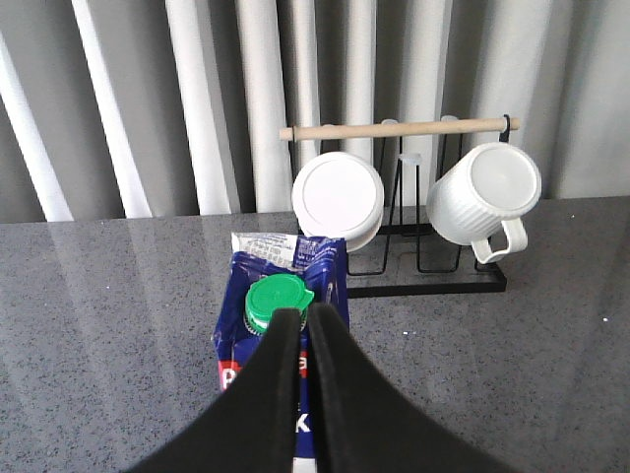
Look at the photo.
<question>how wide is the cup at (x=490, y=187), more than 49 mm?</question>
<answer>Yes.</answer>
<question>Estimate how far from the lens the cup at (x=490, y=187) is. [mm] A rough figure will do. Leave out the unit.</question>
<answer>437</answer>
